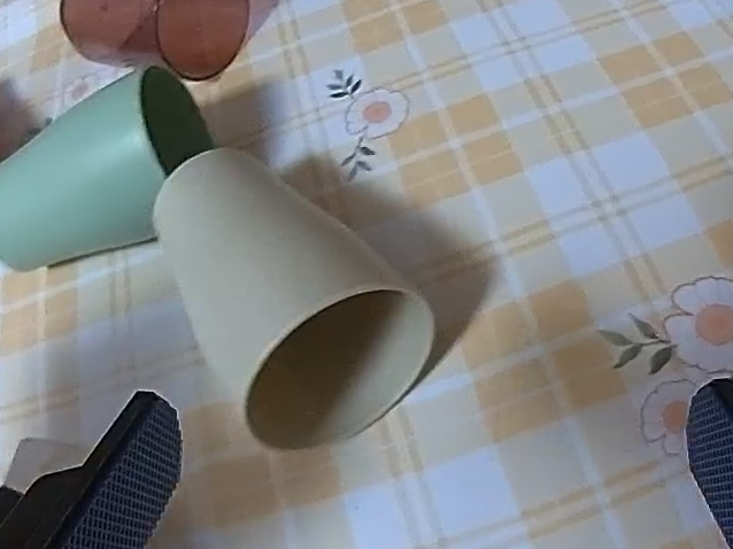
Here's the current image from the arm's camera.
Going by the picture alone, is the beige cup seen at column 295, row 315 up or down from the green cup seen at column 78, row 191? One word.
down

Is the beige cup seen at column 295, row 315 too wide to fit between gripper fingers that open to 4 centimeters? (Y/N)
Y.

Does the beige cup seen at column 295, row 315 appear to the left or to the right of the green cup seen at column 78, row 191 in the frame?
right

